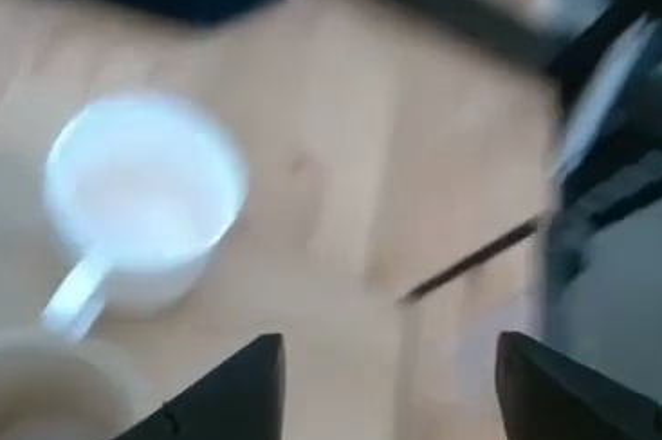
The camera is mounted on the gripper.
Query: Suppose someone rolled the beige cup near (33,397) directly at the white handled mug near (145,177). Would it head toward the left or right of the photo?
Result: Right.
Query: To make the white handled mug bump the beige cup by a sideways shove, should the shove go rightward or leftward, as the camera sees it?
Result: Leftward.
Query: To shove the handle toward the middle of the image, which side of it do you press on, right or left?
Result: Left.
